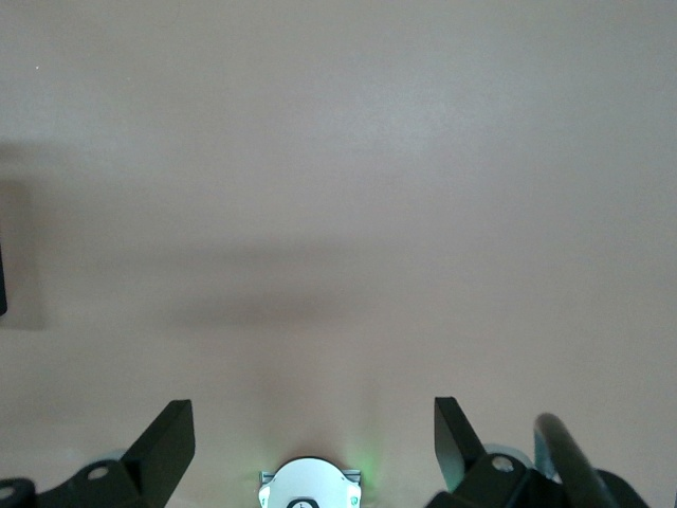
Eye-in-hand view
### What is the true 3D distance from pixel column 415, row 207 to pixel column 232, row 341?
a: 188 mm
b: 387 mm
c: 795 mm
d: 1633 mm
b

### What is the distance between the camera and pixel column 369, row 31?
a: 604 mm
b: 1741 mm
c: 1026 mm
a

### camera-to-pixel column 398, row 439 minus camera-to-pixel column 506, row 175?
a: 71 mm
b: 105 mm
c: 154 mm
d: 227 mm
b

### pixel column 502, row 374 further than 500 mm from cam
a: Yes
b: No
a

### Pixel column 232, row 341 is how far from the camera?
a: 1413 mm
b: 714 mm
b

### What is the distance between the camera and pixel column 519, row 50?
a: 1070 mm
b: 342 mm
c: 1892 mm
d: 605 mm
d

